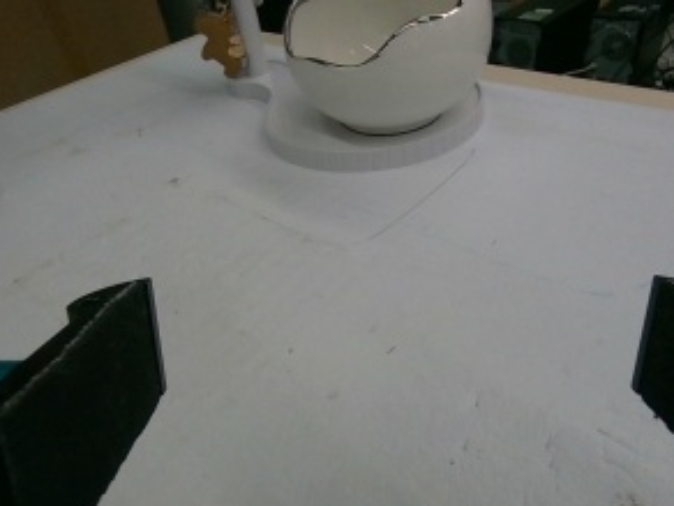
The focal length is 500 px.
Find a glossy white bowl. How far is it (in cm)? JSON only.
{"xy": [386, 56], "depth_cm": 27.7}
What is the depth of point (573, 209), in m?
0.274
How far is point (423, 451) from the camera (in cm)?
17.9
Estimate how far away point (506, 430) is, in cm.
18.1
